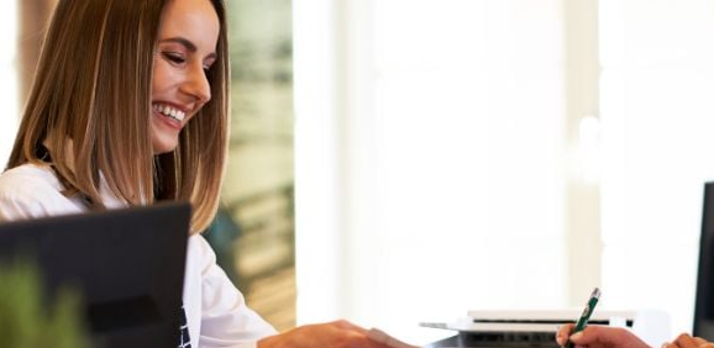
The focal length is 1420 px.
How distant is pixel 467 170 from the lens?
5.44 metres

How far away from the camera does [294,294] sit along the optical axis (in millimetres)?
5450

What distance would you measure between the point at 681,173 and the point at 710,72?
37 cm

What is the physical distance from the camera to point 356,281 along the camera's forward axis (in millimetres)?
5684

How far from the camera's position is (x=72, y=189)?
2.21 m

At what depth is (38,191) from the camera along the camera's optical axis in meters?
2.12

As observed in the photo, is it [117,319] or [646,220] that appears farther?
[646,220]

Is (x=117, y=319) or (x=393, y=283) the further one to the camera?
(x=393, y=283)

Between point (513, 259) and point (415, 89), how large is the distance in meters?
0.78

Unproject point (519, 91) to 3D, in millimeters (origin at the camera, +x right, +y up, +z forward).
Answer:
(607, 307, 5309)

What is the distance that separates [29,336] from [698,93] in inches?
170

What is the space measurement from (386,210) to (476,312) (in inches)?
104

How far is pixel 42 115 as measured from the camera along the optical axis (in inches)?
89.7

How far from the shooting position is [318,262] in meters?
5.62

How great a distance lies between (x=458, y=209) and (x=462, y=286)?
0.99ft

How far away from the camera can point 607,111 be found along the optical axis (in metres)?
5.15

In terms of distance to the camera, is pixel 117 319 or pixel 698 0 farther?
pixel 698 0

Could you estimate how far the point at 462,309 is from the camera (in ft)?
17.9

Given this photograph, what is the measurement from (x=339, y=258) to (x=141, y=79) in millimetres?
3472

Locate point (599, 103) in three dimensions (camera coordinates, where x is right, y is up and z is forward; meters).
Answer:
(0.88, 0.26, 5.15)

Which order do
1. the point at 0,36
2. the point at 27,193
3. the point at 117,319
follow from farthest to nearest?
the point at 0,36, the point at 27,193, the point at 117,319

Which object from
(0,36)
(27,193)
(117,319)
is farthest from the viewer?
(0,36)

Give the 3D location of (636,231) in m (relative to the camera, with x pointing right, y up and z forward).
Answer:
(1.01, -0.21, 5.09)
